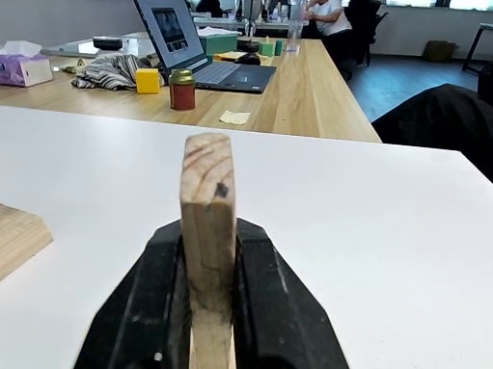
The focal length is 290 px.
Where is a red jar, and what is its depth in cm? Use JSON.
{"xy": [181, 80], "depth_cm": 54.0}
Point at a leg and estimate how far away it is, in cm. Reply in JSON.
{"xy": [451, 106], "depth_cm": 65.9}
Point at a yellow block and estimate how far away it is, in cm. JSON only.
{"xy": [147, 77], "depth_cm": 64.0}
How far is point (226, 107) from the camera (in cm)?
58.0
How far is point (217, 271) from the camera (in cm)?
7.3
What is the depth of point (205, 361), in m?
0.100
